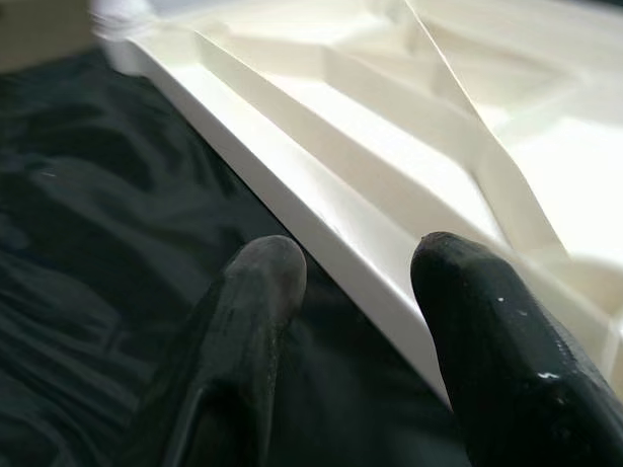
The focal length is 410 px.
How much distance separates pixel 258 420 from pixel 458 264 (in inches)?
1.71

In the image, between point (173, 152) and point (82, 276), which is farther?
point (173, 152)

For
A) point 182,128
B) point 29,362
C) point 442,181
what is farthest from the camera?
point 182,128

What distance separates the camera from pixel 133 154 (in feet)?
0.81

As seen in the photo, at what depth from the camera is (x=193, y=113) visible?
265 mm

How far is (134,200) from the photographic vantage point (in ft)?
0.72

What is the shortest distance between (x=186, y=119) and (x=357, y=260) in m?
0.17

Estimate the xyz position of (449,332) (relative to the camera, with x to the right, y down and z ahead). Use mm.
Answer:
(26, 18, 76)

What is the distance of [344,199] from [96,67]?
0.27m

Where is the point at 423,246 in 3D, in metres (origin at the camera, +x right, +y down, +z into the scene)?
(0.026, 0.003, 0.095)

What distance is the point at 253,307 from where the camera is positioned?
2.64 inches

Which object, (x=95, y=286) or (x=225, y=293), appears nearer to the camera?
(x=225, y=293)

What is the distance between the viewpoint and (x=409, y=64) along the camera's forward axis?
0.30 m

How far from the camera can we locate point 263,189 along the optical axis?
212 mm

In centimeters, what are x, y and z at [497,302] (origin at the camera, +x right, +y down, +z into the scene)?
(2.9, 1.1, 6.3)

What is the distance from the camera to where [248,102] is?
27.9cm

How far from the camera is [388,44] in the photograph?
0.34 metres

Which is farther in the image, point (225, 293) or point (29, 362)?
point (29, 362)

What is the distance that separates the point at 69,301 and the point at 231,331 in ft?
0.48

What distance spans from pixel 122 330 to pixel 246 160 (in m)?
0.10

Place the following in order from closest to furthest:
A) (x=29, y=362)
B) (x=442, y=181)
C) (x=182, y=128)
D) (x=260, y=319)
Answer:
(x=260, y=319), (x=29, y=362), (x=442, y=181), (x=182, y=128)

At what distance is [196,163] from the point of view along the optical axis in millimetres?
234

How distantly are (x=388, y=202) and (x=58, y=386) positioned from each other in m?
0.15
